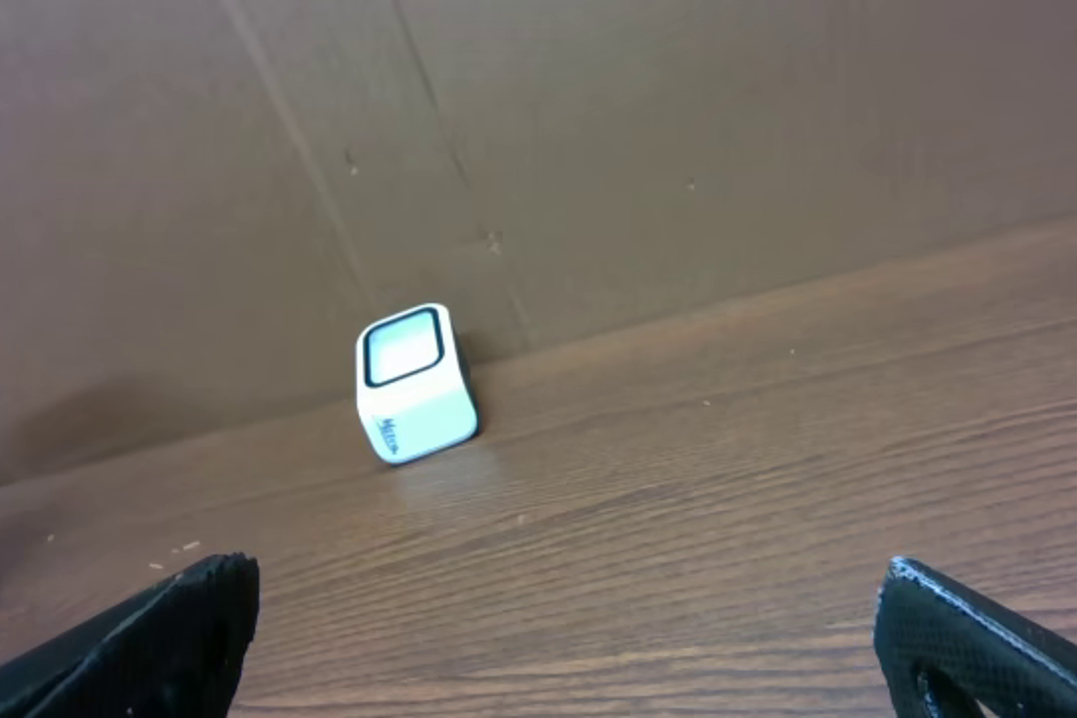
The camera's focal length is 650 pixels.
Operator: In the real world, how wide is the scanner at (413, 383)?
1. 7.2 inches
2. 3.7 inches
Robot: 2. 3.7 inches
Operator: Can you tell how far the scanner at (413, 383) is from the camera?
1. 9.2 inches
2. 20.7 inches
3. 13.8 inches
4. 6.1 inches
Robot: 2. 20.7 inches
